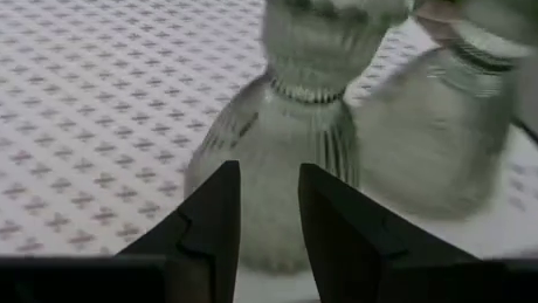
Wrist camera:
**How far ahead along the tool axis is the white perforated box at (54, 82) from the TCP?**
around 8.1 centimeters

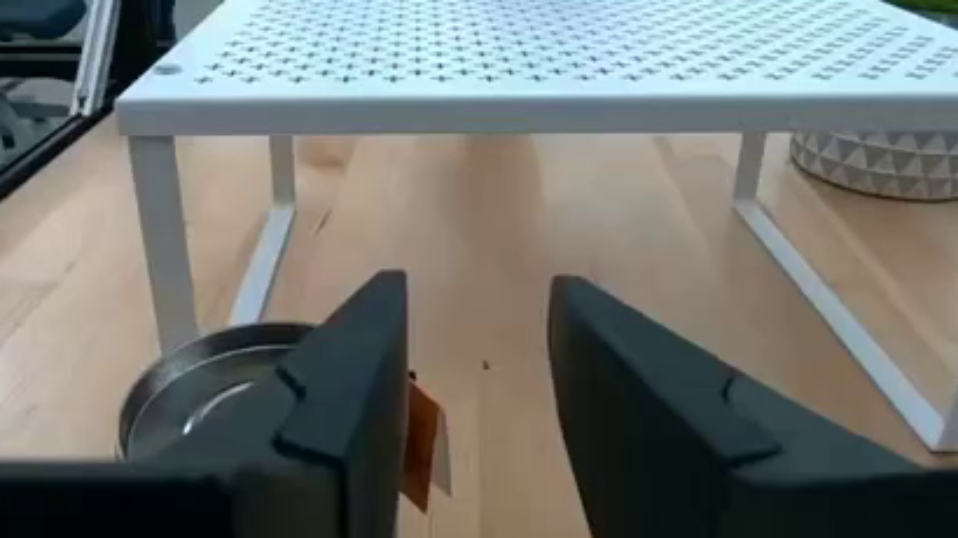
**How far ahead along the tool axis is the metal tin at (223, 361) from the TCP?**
around 9.6 centimeters

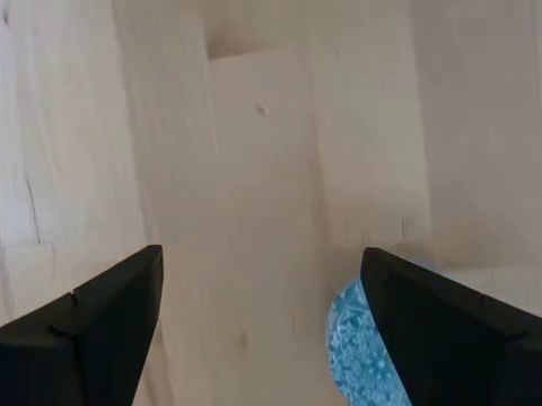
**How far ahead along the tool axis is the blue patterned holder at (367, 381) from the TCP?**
around 1.1 centimeters

